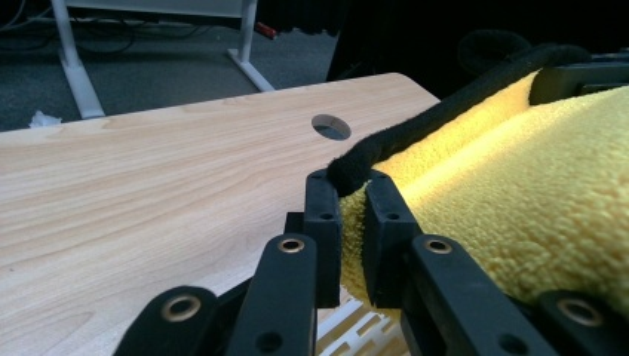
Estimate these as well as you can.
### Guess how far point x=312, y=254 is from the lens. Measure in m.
0.066 metres

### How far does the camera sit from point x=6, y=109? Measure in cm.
106.9 centimetres

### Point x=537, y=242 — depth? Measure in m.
0.074 metres

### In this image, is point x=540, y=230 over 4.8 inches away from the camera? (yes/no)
No

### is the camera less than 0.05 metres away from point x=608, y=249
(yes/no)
No

